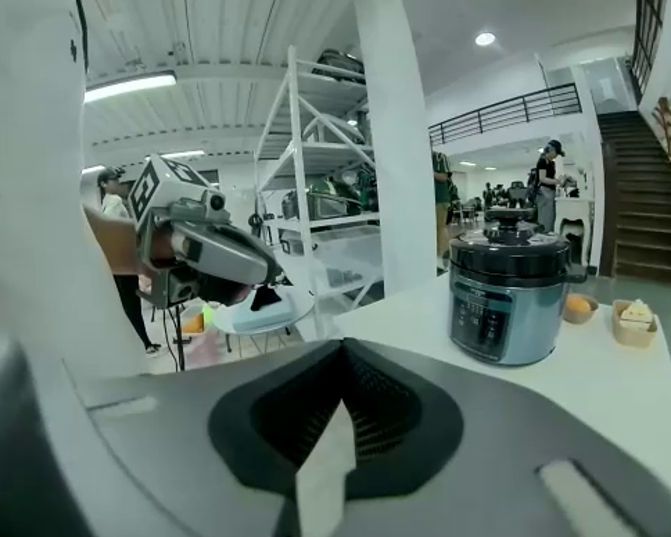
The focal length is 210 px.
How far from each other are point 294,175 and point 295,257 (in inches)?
31.37

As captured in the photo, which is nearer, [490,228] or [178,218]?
[178,218]

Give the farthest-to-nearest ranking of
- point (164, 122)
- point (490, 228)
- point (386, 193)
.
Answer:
point (164, 122) > point (386, 193) > point (490, 228)

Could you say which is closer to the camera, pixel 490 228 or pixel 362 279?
pixel 490 228

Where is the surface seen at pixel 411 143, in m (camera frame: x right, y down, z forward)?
(0.400, -0.655, 0.946)

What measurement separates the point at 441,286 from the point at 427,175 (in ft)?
2.135

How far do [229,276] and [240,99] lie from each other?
11.977ft

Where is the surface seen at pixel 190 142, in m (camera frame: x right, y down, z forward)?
(-3.016, -2.475, 3.348)

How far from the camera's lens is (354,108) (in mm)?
1331

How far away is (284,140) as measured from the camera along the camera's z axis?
1871 mm

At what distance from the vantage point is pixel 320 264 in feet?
4.158

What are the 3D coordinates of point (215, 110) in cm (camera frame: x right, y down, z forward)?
(-199.8, -248.8, 257.5)

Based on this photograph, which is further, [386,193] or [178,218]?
[386,193]

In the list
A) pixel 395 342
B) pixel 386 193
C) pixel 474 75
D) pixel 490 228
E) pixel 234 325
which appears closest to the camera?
pixel 490 228

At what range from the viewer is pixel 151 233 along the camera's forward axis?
0.167 m

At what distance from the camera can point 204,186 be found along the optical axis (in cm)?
21.5

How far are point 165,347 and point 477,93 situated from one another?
8691 mm

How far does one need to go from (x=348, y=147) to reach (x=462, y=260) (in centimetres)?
100.2

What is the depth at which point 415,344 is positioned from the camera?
0.472 m

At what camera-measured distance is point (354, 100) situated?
1.203 metres

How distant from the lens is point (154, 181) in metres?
0.159

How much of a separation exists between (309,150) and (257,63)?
1938mm

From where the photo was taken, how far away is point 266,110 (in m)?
2.926
